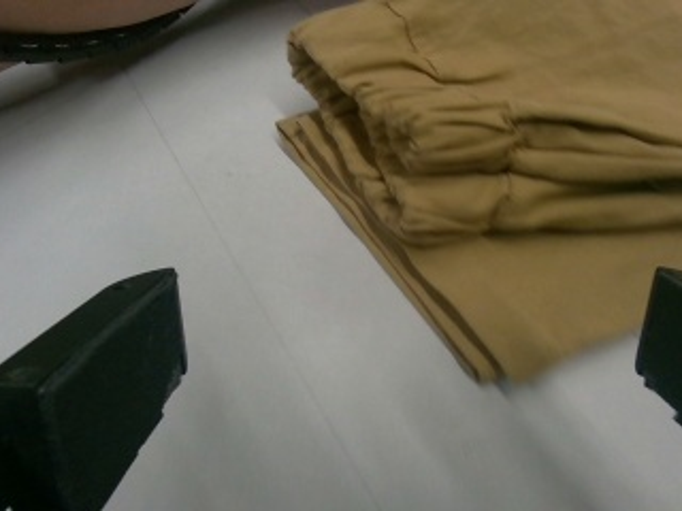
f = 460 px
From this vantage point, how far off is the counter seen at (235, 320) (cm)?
16.6
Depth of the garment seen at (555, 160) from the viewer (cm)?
13.5
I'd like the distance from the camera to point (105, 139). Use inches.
8.7
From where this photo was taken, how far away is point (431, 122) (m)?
0.135
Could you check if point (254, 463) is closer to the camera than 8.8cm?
no
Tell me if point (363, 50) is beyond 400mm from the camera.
no
